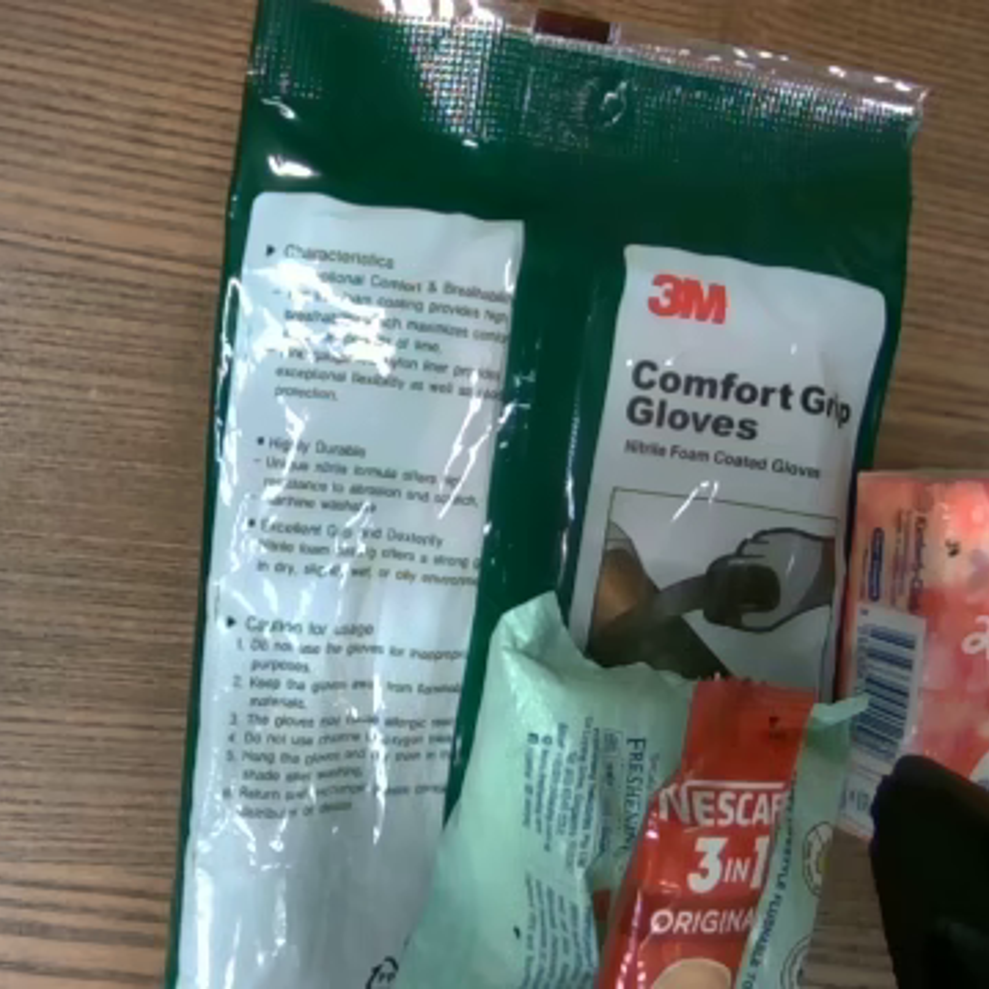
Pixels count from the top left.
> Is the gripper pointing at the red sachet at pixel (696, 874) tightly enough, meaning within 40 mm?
No.
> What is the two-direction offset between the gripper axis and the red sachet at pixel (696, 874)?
To line the gripper up with the red sachet at pixel (696, 874) in its own frame, it should move 4.2 cm to the right and 3.5 cm down.
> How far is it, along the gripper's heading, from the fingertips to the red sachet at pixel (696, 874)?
The red sachet at pixel (696, 874) is 2.2 cm ahead.
